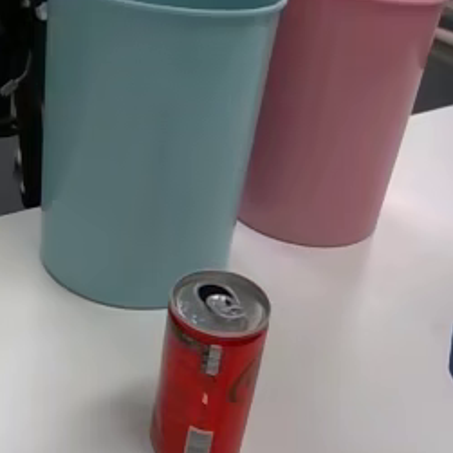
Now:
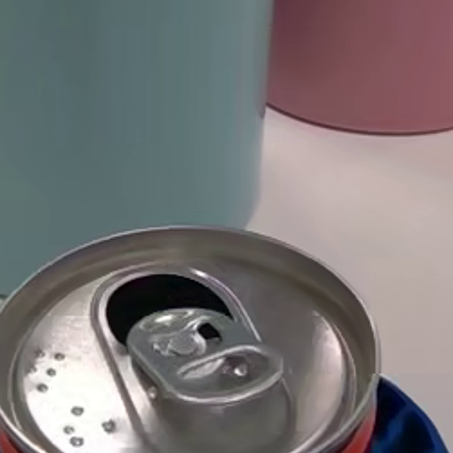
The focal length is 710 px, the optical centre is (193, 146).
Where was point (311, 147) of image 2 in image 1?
[261, 246]
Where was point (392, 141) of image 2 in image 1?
[307, 249]
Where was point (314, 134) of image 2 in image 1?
[264, 239]
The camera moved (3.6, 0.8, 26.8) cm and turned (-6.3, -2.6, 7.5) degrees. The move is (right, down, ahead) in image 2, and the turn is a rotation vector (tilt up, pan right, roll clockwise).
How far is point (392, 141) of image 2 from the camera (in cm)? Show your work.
Match in image 1: (307, 249)
Lens distortion: small
With the camera's turn undone = (307, 249) rotated by (6.3, 2.6, -7.5) degrees = (347, 153)
Disparity in x = 347 - 392 = -45 px
Pixels from centre = 347 - 193 = 154 px
Depth = (focal length * move right - pixels from centre * move ahead) / disparity = (710 * 3.6 - 154 * 26.8) / (-45) = (2556 - 4127.2) / (-45) = -1571.2 / (-45) = 34.9 cm
